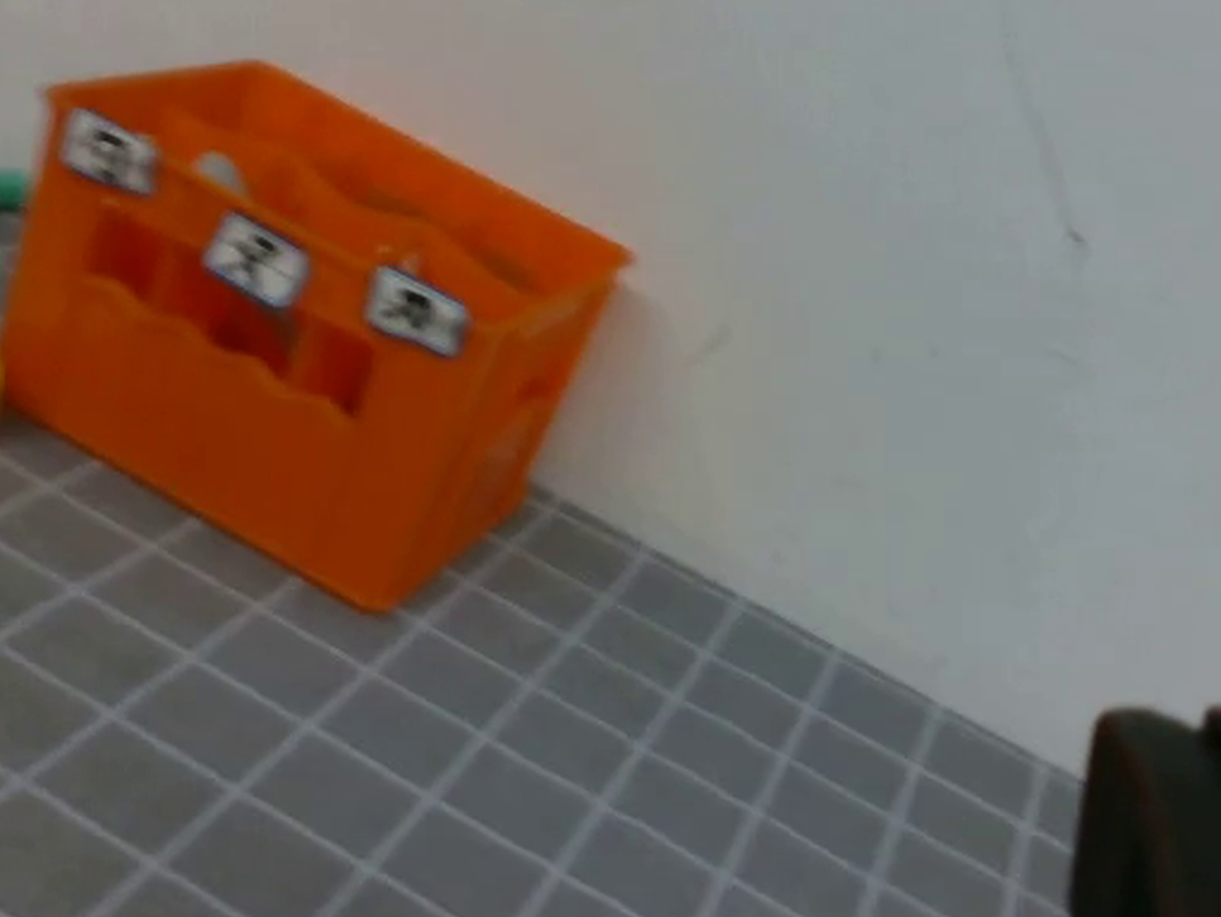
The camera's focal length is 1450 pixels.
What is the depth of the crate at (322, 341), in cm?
56.1
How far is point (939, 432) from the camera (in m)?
0.603
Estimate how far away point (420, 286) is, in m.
0.496
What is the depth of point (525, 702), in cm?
53.9
